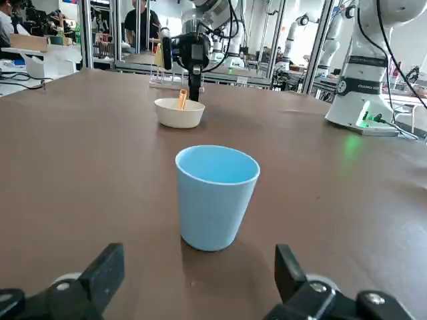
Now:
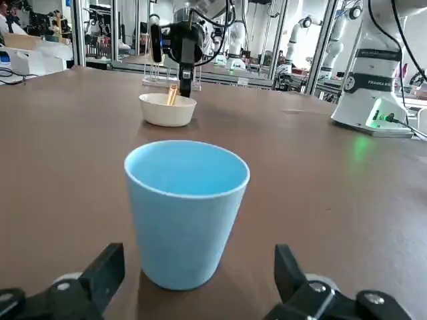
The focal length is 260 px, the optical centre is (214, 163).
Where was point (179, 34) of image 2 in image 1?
[187, 44]
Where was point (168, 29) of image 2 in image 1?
[177, 39]
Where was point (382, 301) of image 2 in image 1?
on the gripper
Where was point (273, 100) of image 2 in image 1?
[272, 100]
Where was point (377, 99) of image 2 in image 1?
[366, 101]
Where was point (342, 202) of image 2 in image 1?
[330, 192]
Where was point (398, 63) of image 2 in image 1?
[385, 68]
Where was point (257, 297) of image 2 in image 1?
[265, 256]
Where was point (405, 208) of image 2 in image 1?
[381, 196]
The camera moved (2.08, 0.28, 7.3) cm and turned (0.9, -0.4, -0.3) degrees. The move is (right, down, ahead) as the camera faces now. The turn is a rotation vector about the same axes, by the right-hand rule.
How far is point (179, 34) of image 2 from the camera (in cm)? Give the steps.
Match in image 1: (187, 44)
Lens distortion: small
Corrected for the turn = (187, 44) rotated by (-0.9, 0.4, 0.3) degrees = (190, 49)
Shift in y = 49 - 34 = 15 px
Pixels from centre = 49 - 163 = -114 px
Depth = (focal length · move down - pixels from centre · move ahead) / shift = (260 · 0.28 - (-114) · 7.3) / 15 = (72.8 - (-832.2)) / 15 = 905 / 15 = 60.3 cm
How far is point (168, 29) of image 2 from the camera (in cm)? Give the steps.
Match in image 1: (177, 39)
Lens distortion: small
Corrected for the turn = (177, 39) rotated by (-0.9, 0.4, 0.3) degrees = (180, 44)
Shift in y = 44 - 29 = 15 px
Pixels from centre = 44 - 163 = -119 px
Depth = (focal length · move down - pixels from centre · move ahead) / shift = (260 · 0.28 - (-119) · 7.3) / 15 = (72.8 - (-868.7)) / 15 = 941.5 / 15 = 62.8 cm
